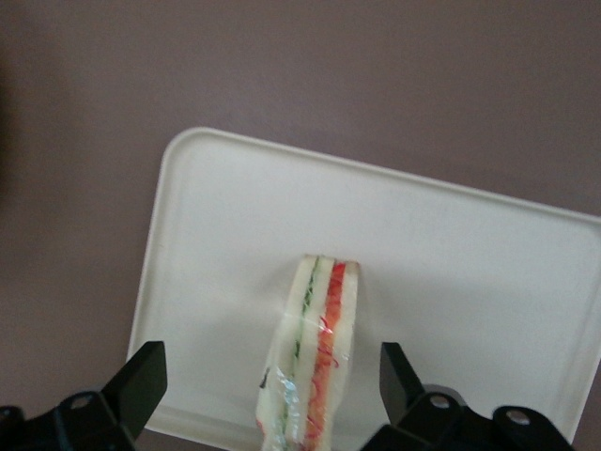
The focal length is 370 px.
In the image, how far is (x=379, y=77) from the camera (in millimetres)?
286

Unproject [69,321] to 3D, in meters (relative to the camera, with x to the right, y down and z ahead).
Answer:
(-0.209, 0.082, 0.324)

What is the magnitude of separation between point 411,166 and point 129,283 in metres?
0.26

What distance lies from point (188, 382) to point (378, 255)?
0.20 metres

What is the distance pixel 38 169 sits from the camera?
0.31 m

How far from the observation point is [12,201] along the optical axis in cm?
31.7

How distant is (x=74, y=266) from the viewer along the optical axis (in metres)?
0.32

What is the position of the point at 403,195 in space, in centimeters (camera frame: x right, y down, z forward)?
(8.0, -2.8, 29.2)

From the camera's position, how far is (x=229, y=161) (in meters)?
0.30

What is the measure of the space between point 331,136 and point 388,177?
56mm

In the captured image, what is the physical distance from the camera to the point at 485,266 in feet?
0.96

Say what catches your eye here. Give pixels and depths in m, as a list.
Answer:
- tray (450,244): 0.293 m
- sandwich (315,351): 0.235 m

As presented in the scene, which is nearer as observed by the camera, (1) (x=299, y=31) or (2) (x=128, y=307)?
(1) (x=299, y=31)

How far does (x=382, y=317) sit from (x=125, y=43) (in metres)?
0.31

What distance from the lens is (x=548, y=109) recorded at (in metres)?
0.28

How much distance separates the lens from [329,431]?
235mm

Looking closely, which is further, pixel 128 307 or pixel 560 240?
pixel 128 307
